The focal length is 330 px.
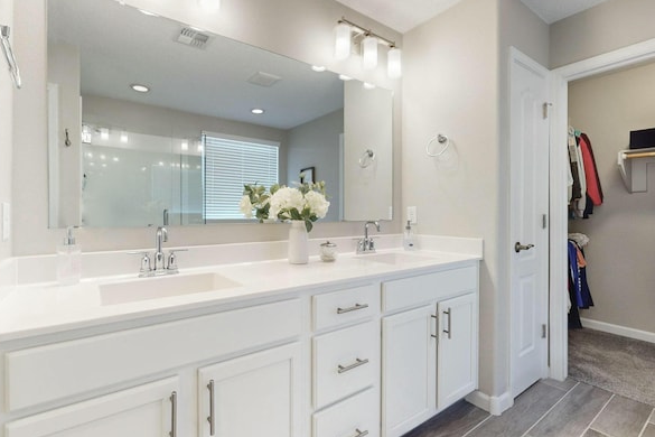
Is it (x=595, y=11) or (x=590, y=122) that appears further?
(x=590, y=122)

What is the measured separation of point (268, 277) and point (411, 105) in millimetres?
1633

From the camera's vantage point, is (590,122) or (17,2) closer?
(17,2)

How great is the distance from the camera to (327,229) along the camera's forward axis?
2.05 metres

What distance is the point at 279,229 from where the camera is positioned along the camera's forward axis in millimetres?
1847

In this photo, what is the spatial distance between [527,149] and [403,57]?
1045 millimetres

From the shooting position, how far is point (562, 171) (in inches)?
88.7

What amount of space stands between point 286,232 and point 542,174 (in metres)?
1.72

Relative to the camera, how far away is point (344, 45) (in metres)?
1.97

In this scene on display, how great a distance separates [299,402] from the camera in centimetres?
120

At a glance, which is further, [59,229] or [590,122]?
[590,122]

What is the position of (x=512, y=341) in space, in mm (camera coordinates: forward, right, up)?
(2007, 1089, -722)

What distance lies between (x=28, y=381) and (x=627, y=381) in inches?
121

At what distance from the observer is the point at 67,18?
1.26 meters

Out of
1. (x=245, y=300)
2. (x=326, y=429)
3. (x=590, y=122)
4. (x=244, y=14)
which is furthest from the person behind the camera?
(x=590, y=122)

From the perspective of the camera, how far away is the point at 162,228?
146 cm

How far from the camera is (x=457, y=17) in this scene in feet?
6.72

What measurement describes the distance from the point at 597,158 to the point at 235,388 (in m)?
3.64

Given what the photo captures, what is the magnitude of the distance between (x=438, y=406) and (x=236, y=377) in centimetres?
114

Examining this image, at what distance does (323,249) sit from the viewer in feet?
5.99

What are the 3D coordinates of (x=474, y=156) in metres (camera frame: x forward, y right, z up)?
(1.97, 0.86, 0.37)

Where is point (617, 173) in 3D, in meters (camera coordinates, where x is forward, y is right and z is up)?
(3.01, 2.58, 0.41)

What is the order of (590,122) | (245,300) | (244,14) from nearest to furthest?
1. (245,300)
2. (244,14)
3. (590,122)
